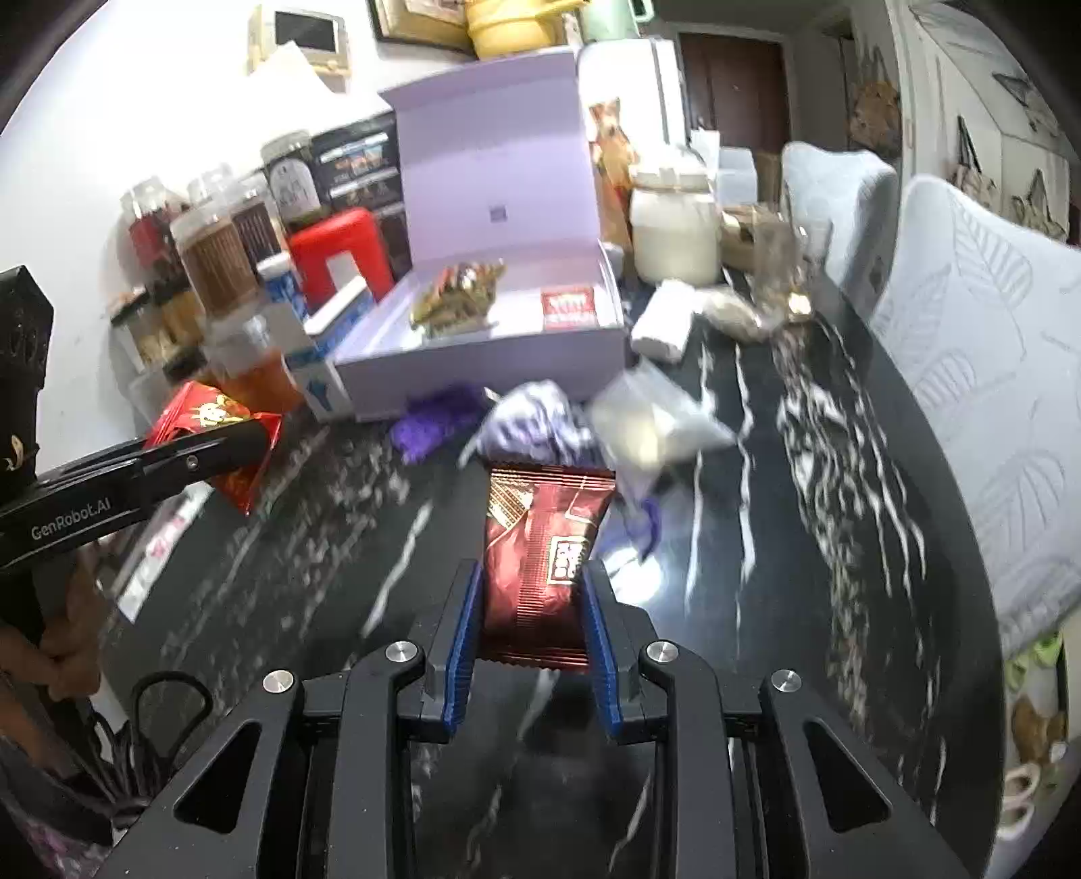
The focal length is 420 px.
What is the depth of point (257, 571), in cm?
22.9
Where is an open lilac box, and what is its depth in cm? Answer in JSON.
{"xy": [487, 358], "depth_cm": 28.4}
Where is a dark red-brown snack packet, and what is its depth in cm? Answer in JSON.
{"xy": [540, 561], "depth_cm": 11.9}
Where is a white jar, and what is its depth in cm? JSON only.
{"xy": [671, 229], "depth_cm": 35.7}
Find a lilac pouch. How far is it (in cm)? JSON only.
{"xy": [533, 420], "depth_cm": 23.7}
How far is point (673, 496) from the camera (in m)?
0.23
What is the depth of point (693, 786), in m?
0.04
